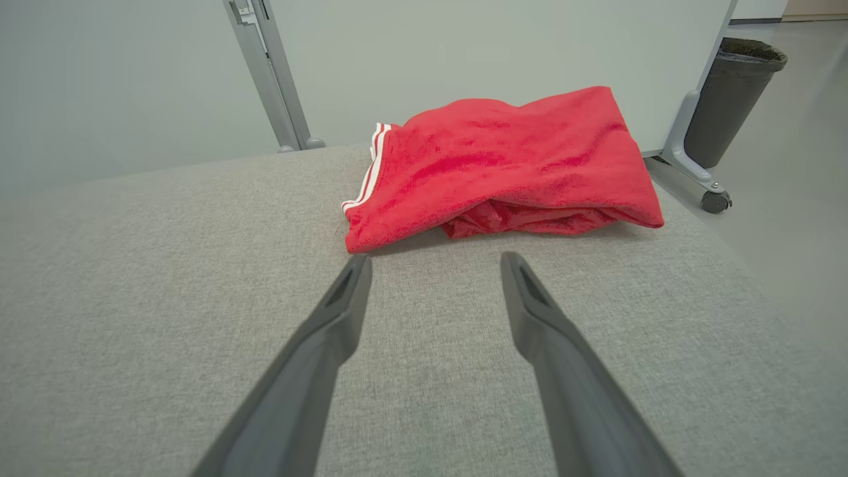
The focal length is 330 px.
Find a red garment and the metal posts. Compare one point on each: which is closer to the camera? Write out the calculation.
Red garment: pixel (503, 153), depth ≈ 22.9 cm
Metal posts: pixel (268, 73), depth ≈ 60.3 cm
Depths: 22.9 < 60.3
Closer: red garment
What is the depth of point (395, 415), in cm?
14.9
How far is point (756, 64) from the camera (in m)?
0.664
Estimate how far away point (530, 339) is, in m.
0.081
